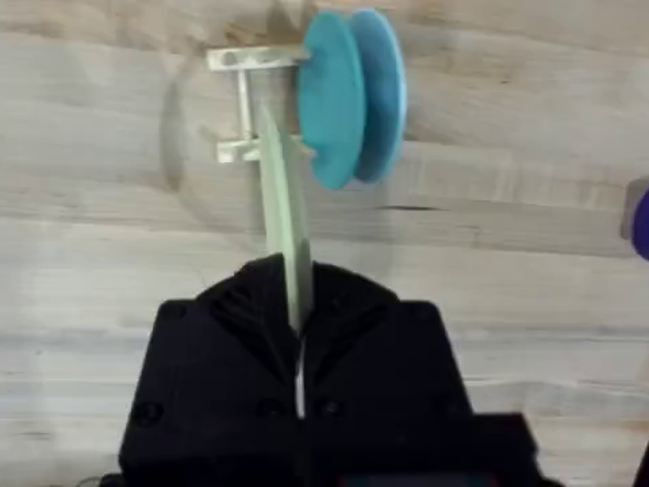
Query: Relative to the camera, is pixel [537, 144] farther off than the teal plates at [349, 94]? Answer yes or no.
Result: Yes
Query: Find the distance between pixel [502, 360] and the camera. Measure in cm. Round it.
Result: ~51 cm
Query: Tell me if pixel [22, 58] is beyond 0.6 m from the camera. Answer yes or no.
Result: No
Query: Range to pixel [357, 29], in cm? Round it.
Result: ~31 cm
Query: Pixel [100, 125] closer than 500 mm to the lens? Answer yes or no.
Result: Yes
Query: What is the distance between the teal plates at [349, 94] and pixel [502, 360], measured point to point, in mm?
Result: ~344 mm
